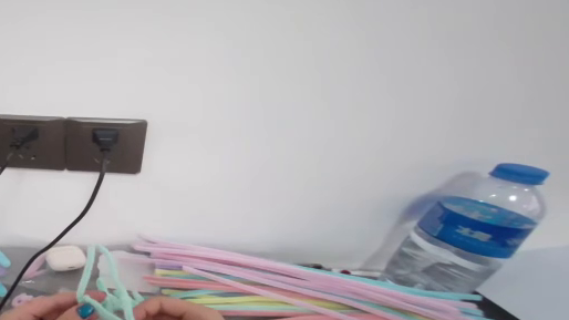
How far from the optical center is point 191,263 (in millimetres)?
418

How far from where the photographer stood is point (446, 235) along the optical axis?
19.33 inches

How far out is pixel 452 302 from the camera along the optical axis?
0.469 metres

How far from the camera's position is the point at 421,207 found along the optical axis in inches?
20.43

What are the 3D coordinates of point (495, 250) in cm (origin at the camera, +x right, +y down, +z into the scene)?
(17.4, 11.5, 48.2)

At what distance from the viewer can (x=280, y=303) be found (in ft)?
1.376

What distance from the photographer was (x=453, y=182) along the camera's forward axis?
20.04 inches

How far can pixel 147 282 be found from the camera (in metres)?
0.382

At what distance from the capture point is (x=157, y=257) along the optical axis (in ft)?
1.393

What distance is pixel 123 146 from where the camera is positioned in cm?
34.2

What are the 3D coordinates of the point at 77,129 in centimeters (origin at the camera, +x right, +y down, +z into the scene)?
(-18.8, -4.4, 31.5)
